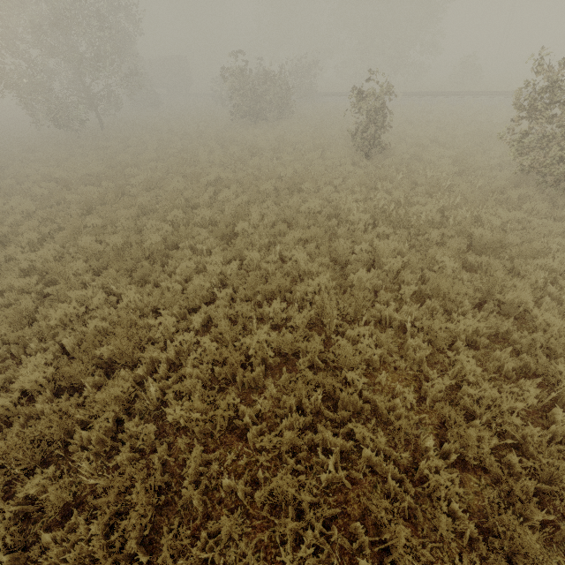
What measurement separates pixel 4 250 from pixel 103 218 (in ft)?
9.80

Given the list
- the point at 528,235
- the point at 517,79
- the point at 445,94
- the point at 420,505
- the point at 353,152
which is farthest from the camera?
the point at 517,79

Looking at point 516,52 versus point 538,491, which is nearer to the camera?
point 538,491

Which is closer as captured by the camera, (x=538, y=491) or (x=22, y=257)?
(x=538, y=491)

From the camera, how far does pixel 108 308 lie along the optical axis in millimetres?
6582

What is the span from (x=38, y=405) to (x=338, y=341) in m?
5.09

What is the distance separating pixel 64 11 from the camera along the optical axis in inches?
648

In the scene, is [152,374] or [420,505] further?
[152,374]

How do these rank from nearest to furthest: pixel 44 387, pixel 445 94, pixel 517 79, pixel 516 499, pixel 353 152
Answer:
1. pixel 516 499
2. pixel 44 387
3. pixel 353 152
4. pixel 445 94
5. pixel 517 79

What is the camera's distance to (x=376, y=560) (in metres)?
3.16

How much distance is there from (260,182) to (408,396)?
9.44m

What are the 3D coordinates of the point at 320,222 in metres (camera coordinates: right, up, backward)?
(1.17, 1.89, -8.82)

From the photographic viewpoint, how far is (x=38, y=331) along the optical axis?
6.27 meters

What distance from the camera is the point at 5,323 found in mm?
6266

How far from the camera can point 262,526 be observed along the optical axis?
3.46 meters

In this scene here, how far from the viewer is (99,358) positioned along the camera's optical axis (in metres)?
5.34

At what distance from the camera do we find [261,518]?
11.6ft

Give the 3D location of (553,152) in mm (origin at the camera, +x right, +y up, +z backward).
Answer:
(8022, 3860, -8375)

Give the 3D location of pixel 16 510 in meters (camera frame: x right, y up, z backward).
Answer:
(-3.46, -2.96, -3.67)

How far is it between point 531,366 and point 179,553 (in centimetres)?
575

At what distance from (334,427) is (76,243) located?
9.35m

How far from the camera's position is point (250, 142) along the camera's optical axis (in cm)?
1755
